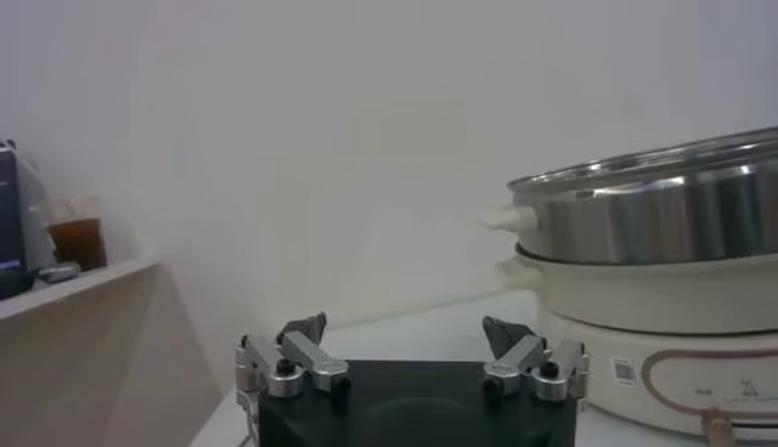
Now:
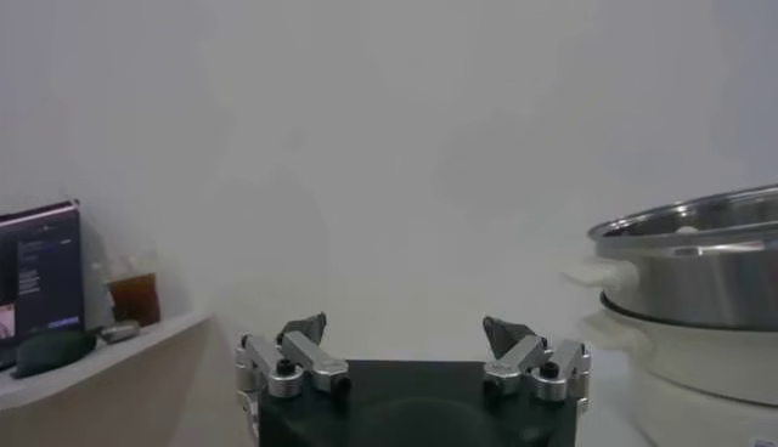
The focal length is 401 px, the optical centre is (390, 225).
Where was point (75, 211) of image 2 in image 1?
[10, 153]
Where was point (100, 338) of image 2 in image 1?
[37, 278]
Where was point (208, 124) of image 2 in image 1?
[152, 66]
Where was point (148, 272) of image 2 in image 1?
[91, 217]
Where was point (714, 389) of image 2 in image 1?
[594, 319]
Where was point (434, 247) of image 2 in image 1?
[381, 199]
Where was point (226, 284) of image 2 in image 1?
[174, 231]
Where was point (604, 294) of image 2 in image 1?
[518, 242]
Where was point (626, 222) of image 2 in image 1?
[546, 178]
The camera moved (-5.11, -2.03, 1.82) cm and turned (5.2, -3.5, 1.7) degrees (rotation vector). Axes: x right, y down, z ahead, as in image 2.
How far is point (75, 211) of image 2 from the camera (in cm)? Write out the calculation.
Same point in image 1: (10, 153)
Lens distortion: small
Without the rotation = (10, 153) rotated by (-5.2, 3.5, -1.7) degrees = (56, 203)
Shift in x = 56 - 75 = -19 px
Pixels from centre = 56 - 390 = -334 px
Depth = (focal length · move right - pixels from centre · move ahead) / shift = (401 · (-5.11) - (-334) · 1.82) / (-19) = (-2049.11 - (-607.88)) / (-19) = -1441.23 / (-19) = 75.9 cm
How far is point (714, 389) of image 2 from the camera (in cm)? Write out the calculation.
Same point in image 1: (594, 319)
Lens distortion: small
Without the rotation = (594, 319) rotated by (-5.2, 3.5, -1.7) degrees = (635, 355)
Shift in x = 635 - 714 = -79 px
Pixels from centre = 635 - 390 = 245 px
Depth = (focal length · move right - pixels from centre · move ahead) / shift = (401 · (-5.11) - 245 · 1.82) / (-79) = (-2049.11 - 445.9) / (-79) = -2495.01 / (-79) = 31.6 cm
